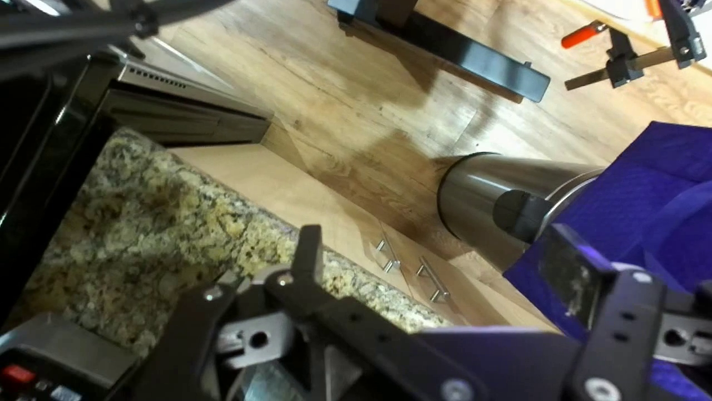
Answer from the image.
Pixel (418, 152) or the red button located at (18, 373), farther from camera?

pixel (418, 152)

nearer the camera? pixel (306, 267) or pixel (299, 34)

pixel (306, 267)

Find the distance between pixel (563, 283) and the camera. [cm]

14.5 cm

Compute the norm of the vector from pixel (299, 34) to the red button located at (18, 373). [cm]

112.4 cm

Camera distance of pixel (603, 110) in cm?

133.2 cm

